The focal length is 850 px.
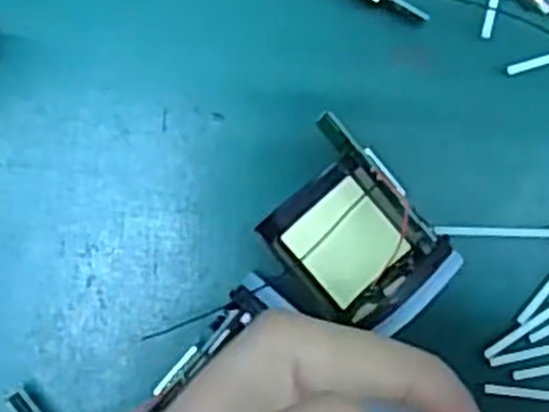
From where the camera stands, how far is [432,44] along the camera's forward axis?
22.5cm

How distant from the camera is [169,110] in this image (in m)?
0.225

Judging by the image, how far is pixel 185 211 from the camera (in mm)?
225

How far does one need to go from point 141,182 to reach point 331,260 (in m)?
0.054

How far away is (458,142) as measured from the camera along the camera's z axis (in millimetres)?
227

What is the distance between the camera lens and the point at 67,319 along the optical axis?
8.80 inches

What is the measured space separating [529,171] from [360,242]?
0.051 m

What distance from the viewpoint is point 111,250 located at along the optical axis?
22.5cm

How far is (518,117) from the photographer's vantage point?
22.7 cm

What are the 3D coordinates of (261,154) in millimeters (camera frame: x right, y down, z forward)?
(-3, -14, 226)

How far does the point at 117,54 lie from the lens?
225 mm

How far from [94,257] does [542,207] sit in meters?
0.121

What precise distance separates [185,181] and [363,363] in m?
0.092

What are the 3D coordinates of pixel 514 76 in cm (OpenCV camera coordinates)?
(6.5, -3.5, 22.6)

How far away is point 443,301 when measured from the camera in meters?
0.227

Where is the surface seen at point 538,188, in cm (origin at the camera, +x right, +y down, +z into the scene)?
(7.2, -0.5, 22.9)

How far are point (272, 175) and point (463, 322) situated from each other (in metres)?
0.065

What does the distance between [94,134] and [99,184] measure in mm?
13
